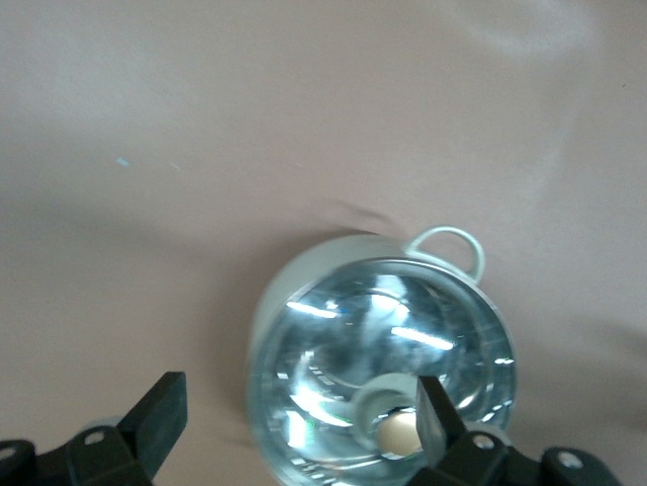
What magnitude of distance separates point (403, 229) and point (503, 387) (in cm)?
19.5

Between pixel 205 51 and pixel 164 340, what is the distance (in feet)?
1.05

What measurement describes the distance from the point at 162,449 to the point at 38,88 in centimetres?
42.5

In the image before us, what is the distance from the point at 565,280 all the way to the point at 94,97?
0.58 meters

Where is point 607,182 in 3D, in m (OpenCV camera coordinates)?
(0.343, -0.079, 0.475)

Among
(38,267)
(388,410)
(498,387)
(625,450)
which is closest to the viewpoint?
(388,410)

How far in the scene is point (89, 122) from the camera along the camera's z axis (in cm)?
40.6

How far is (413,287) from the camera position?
404 mm

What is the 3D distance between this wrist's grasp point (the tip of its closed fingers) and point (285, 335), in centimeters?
16.7

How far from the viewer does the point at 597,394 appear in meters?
0.52

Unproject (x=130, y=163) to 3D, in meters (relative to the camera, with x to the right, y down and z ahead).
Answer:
(-0.209, -0.090, 0.417)

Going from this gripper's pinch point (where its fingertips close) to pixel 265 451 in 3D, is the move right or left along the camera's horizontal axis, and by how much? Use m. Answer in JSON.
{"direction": "left", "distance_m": 0.042}

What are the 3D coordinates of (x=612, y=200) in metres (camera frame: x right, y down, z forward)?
(0.353, -0.057, 0.480)

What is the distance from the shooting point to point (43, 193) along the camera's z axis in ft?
1.35

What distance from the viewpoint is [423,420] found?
14.0cm

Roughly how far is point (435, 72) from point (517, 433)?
0.47 meters

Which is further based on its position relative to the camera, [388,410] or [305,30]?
[305,30]

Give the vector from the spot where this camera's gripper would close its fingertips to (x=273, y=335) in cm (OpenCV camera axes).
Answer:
(-3.3, 1.0, 15.5)

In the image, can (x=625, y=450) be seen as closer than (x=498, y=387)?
No

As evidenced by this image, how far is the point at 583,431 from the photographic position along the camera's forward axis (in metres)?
0.53

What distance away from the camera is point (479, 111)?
1.464 ft

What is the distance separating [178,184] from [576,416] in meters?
0.59

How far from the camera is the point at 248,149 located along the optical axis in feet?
1.40

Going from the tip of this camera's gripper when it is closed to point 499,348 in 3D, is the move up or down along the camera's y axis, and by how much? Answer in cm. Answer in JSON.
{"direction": "down", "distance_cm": 2.9}

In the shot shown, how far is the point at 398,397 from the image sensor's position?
29.3cm

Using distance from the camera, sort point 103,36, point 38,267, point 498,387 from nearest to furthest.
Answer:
point 498,387 → point 103,36 → point 38,267

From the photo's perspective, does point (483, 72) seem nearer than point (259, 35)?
No
